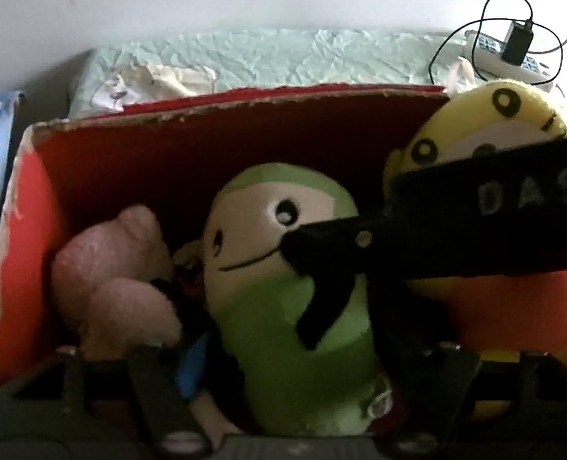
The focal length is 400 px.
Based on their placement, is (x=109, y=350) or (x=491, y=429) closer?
(x=491, y=429)

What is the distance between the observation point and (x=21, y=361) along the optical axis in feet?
0.362

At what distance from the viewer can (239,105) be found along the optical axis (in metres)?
0.185

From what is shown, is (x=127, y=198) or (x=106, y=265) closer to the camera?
(x=106, y=265)

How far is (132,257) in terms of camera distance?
0.163 meters

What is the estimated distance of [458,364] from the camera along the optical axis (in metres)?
0.086

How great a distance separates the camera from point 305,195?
0.153 meters

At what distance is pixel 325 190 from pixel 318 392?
78 mm

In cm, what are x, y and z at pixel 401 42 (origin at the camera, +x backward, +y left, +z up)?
(-57.3, -18.9, 30.5)

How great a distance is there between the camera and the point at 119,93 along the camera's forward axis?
1.340 feet

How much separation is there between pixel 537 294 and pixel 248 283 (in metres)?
0.122

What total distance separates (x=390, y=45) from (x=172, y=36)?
333 millimetres

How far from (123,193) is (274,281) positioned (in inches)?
4.50

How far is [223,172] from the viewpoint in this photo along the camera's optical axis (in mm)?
215

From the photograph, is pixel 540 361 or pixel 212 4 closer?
pixel 540 361

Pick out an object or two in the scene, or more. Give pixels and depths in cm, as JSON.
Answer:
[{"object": "pink toy", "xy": [113, 279], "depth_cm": 14.2}, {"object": "red box", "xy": [140, 152], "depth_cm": 18.9}, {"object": "green toy", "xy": [289, 279], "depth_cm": 13.7}, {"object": "pale green sheet", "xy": [268, 55], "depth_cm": 49.3}, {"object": "charger", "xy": [519, 40], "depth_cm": 48.9}, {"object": "yellow tiger", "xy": [493, 125], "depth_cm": 17.6}]

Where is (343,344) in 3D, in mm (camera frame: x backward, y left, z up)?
(-127, -20, -38)

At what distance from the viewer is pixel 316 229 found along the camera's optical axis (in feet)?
0.423
